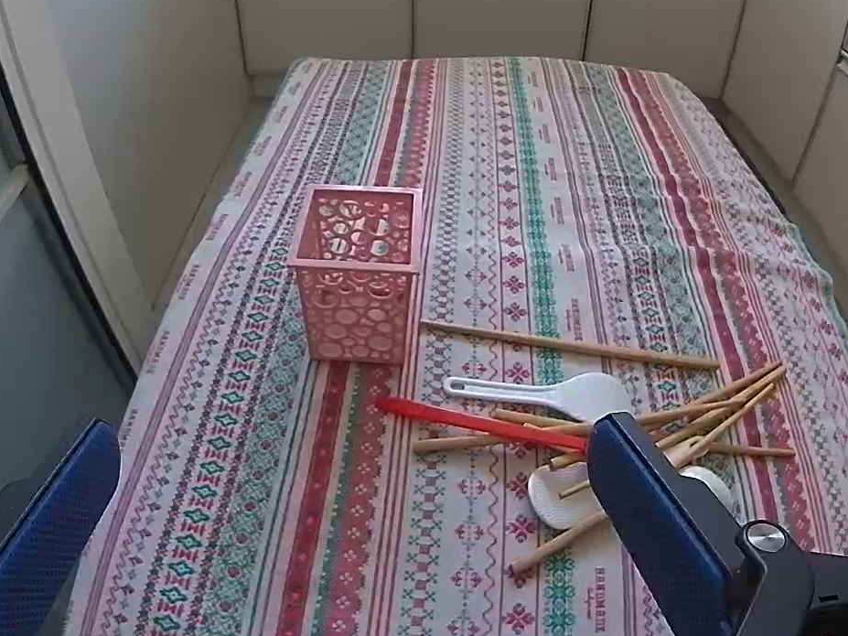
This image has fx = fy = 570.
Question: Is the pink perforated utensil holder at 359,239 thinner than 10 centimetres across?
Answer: Yep.

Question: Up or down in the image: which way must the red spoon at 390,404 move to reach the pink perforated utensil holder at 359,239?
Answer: Up.

